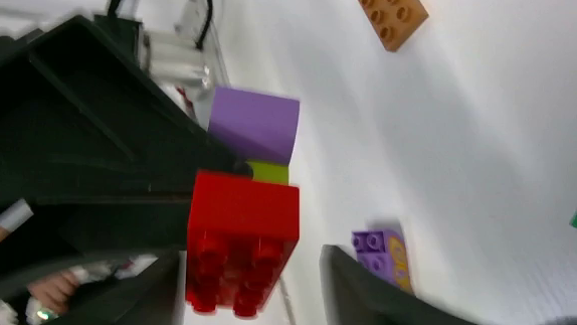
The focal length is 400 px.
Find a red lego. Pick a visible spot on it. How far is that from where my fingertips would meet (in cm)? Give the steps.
Where the fingertips would meet: at (255, 253), depth ≈ 14.9 cm
Red lego: at (242, 220), depth ≈ 11.2 cm
Forward = object depth - fingertip depth = 11.2 - 14.9 = -3.7 cm
Right of the fingertips ≈ -0.3 cm
Down from the fingertips ≈ -1.5 cm
Distance = √(forward² + right² + down²) = √((-3.7)² + (-0.3)² + (-1.5)²) = 4.0 cm
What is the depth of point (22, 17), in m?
0.69
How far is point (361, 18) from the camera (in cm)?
29.2
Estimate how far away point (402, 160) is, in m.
0.27
